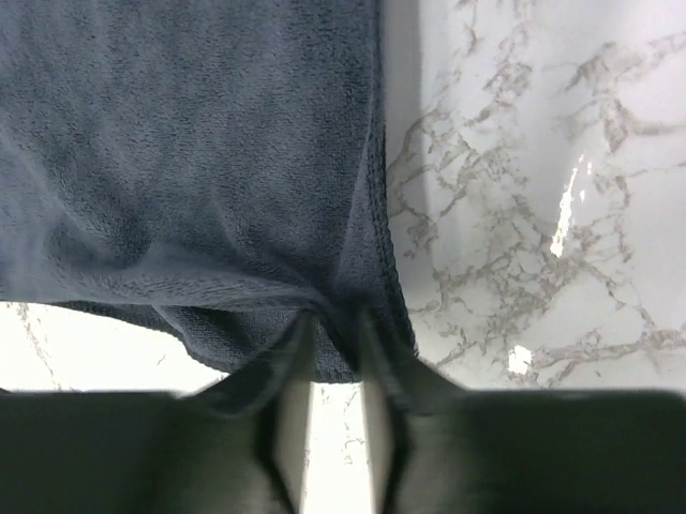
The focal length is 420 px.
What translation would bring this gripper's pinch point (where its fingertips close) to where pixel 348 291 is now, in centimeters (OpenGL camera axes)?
(0.5, 0.9, -0.3)

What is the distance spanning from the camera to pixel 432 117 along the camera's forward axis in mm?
135

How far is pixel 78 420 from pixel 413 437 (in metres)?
0.044

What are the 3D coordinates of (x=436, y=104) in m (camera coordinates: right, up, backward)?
(0.030, 0.049, -0.133)

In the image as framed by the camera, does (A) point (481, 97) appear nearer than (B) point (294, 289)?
Yes

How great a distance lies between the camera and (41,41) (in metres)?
0.171

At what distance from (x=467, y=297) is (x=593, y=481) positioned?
0.122 m

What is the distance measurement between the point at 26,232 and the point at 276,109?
0.152 metres

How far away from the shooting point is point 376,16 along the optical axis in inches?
5.09

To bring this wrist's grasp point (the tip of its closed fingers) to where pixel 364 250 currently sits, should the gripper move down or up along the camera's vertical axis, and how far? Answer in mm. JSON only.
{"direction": "up", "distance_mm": 24}

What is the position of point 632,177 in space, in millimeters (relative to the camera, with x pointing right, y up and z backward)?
(84, 23, -119)

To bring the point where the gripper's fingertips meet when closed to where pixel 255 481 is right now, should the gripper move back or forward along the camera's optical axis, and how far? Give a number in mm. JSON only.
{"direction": "back", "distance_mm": 82}

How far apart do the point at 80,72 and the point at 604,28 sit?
0.615 feet

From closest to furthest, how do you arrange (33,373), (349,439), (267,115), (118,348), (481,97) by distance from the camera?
(481,97)
(267,115)
(349,439)
(118,348)
(33,373)

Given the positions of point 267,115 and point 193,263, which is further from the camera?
point 193,263

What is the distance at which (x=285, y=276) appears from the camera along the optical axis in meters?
0.160

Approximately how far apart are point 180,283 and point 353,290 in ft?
0.228

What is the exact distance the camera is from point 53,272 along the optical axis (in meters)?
0.191

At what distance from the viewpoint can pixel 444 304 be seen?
153 millimetres

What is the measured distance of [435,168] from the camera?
13.9cm

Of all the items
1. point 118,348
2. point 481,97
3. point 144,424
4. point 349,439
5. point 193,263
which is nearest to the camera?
point 144,424

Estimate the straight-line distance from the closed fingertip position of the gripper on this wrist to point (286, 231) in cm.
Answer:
3.7

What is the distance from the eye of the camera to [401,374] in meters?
0.088

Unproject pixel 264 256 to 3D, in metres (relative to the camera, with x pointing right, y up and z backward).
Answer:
(-0.030, 0.001, -0.163)

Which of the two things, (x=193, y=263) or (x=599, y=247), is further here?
(x=193, y=263)

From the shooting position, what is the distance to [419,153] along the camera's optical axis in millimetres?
140

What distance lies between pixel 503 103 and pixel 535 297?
0.064m
